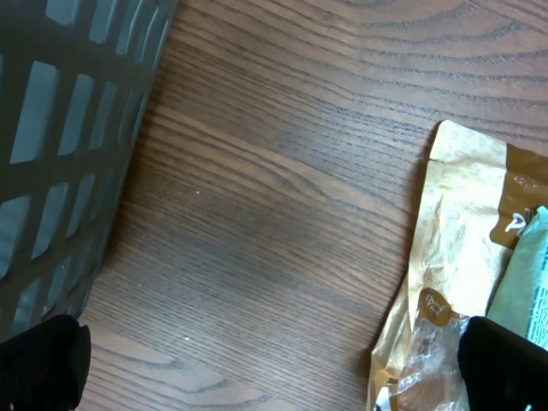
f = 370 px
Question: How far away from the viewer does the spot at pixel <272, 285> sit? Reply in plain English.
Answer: The spot at pixel <272, 285> is at a depth of 252 millimeters.

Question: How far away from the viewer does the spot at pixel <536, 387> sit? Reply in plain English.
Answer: The spot at pixel <536, 387> is at a depth of 69 millimeters.

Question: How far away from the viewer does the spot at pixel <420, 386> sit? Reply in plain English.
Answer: The spot at pixel <420, 386> is at a depth of 235 millimeters.

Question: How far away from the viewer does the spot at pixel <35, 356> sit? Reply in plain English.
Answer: The spot at pixel <35, 356> is at a depth of 74 millimeters.

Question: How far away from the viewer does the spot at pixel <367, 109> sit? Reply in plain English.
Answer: The spot at pixel <367, 109> is at a depth of 230 millimeters.

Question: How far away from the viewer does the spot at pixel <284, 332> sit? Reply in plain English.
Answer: The spot at pixel <284, 332> is at a depth of 259 millimeters.

